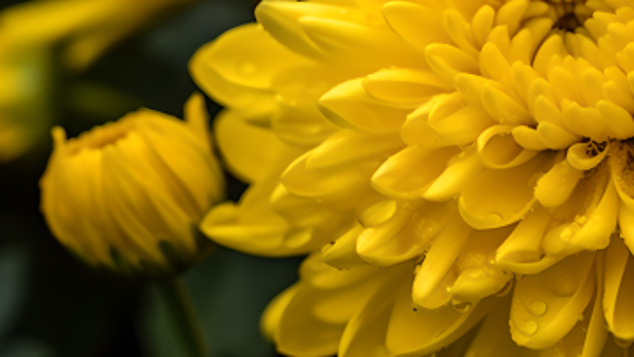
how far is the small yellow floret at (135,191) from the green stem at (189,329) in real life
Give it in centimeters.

2.0

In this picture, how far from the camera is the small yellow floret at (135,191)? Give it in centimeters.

15.6

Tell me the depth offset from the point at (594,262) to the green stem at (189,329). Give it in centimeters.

2.6

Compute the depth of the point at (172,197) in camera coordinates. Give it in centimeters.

15.9

